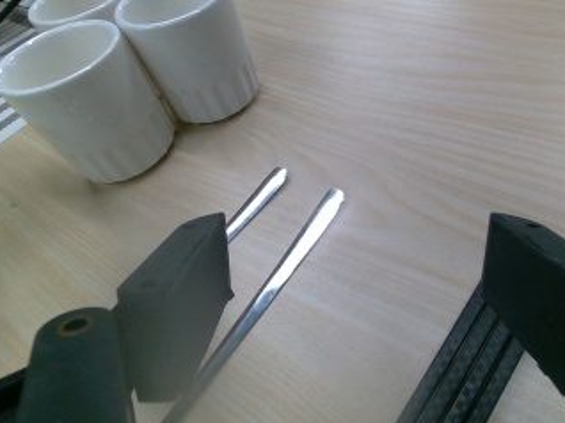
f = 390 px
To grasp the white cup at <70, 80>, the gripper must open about 6.1 cm.
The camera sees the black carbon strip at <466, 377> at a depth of 13.4 cm.
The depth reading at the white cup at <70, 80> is 17.2 cm.
